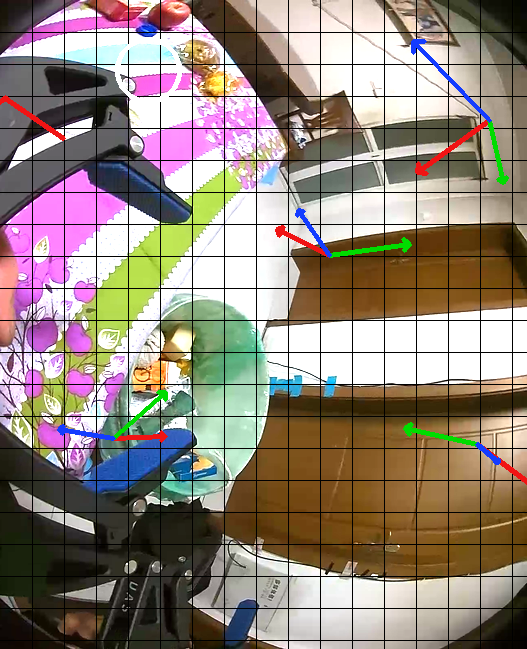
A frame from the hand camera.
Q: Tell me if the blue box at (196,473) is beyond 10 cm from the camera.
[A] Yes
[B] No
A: A
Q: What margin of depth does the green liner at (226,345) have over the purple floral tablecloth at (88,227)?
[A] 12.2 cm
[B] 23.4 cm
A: B
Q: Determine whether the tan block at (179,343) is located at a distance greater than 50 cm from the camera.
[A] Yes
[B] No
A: B
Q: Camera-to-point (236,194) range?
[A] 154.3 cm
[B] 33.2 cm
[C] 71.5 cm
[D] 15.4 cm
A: B
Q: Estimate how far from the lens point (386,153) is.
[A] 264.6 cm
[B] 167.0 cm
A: B
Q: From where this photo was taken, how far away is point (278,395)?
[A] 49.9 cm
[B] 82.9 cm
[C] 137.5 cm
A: C
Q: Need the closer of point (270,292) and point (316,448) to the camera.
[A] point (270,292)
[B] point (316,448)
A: B
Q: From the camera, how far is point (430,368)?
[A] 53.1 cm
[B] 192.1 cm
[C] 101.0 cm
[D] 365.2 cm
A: C
